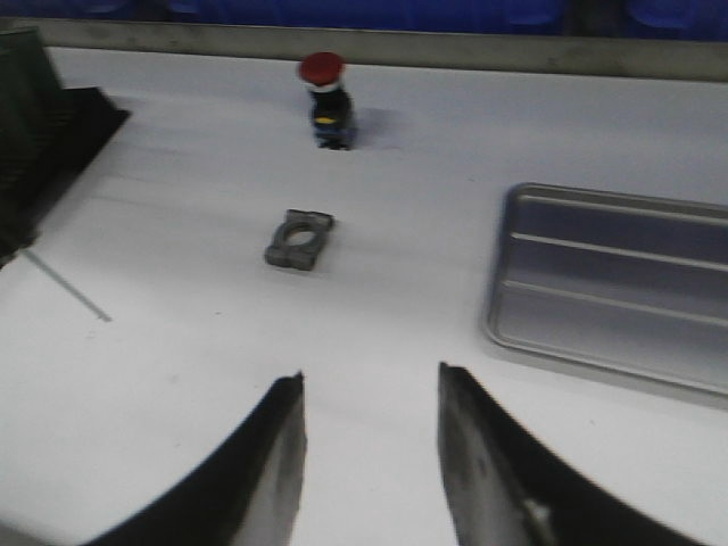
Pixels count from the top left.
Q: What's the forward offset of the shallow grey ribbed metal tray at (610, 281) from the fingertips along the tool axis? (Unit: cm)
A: 25.6 cm
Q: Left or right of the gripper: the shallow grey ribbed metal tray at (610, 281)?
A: right
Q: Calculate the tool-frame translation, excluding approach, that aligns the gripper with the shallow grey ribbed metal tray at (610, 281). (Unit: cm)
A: 16.4 cm right / 7.7 cm down
